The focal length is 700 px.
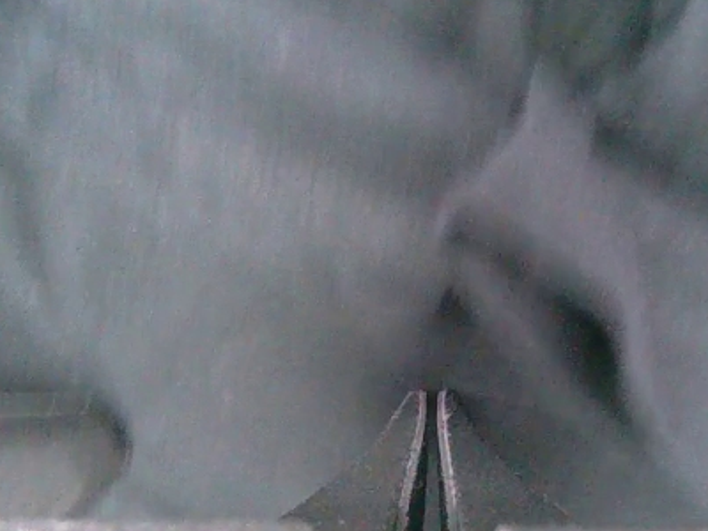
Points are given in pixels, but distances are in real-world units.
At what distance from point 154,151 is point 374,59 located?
0.168 ft

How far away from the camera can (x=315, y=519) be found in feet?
0.27

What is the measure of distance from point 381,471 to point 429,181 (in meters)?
0.06

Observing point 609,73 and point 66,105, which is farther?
point 66,105

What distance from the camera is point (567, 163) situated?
0.407 ft

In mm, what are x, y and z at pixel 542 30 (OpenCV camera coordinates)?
(34, -42, 124)

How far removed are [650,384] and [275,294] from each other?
3.04 inches

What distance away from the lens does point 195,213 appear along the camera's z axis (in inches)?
5.95

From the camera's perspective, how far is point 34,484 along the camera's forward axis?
15.3 centimetres

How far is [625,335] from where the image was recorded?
0.12m

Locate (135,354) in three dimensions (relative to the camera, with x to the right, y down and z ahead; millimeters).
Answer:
(-49, 21, 164)

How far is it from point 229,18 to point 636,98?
0.255 ft

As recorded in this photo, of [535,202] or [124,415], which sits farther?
[124,415]

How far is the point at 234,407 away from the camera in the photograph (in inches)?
6.20

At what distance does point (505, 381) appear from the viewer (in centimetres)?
13.7

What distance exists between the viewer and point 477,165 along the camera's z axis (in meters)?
0.13
